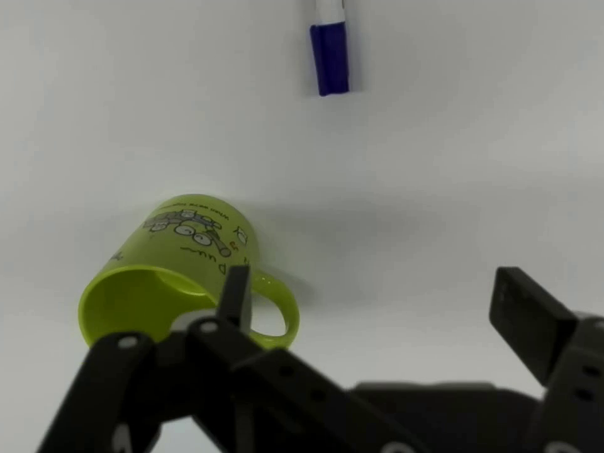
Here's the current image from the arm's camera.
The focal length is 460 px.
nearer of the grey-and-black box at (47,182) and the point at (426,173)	not in frame
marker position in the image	(331,58)
